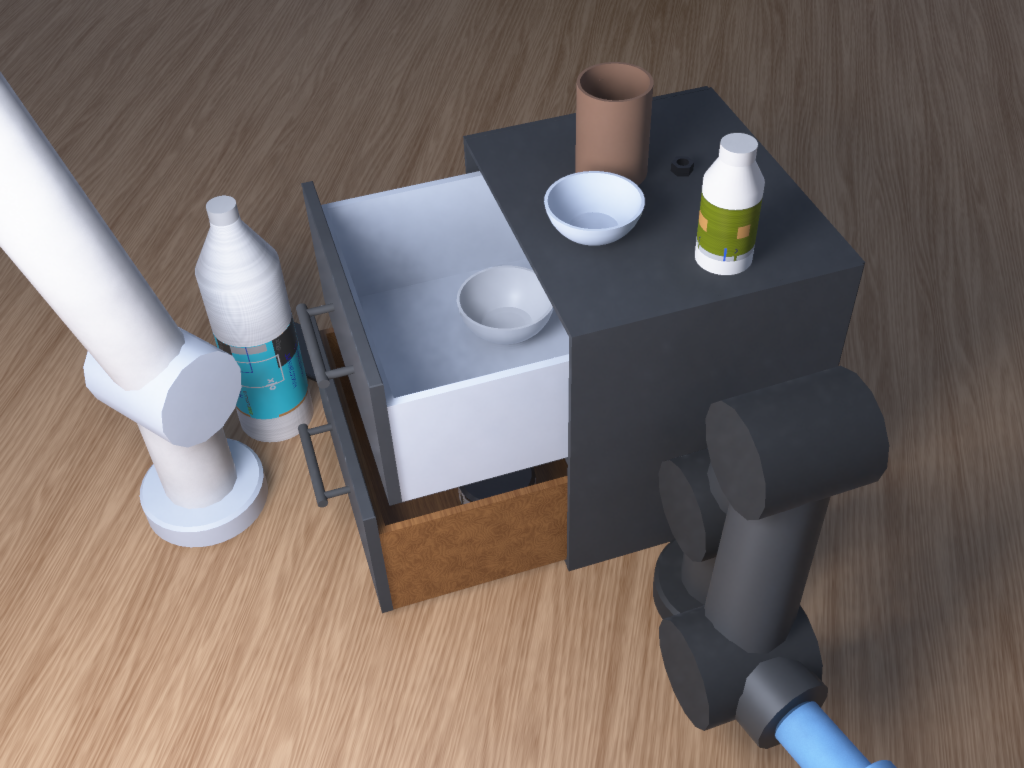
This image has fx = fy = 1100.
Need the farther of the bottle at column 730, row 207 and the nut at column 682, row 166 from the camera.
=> nut
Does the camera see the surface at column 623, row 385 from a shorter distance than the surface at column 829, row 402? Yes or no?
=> No
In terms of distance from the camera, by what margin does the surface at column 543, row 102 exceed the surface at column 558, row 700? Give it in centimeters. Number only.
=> 74.5
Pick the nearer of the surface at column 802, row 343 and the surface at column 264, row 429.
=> surface at column 802, row 343
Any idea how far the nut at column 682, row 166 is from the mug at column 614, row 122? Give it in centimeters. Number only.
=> 9.9
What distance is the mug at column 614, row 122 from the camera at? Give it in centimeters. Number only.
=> 100.5
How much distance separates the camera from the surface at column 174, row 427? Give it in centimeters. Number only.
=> 105.8
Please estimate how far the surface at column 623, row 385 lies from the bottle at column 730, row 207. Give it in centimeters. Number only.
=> 18.1
